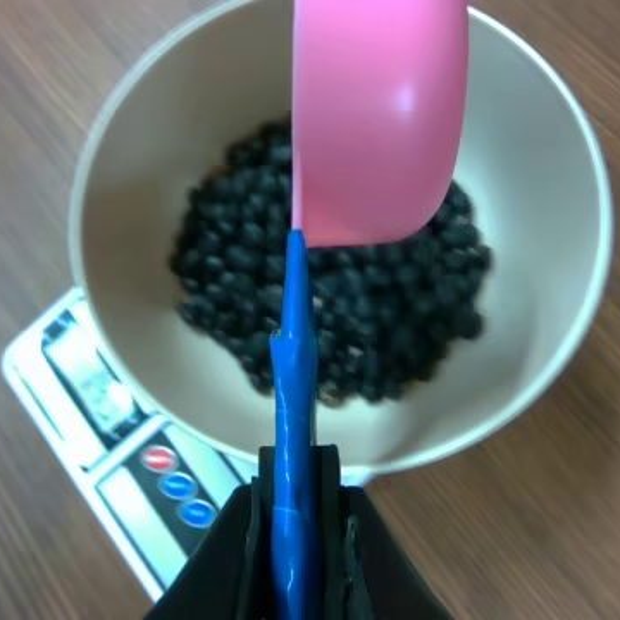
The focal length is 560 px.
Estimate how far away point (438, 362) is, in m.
0.217
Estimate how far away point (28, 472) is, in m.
0.266
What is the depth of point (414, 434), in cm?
18.5
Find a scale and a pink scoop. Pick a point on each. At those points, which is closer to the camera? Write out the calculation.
Scale: at (157, 483), depth ≈ 24.0 cm
Pink scoop: at (379, 49), depth ≈ 11.0 cm
Compare the depths: 11.0 < 24.0
Answer: pink scoop
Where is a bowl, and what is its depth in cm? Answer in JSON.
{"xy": [202, 88], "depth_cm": 21.3}
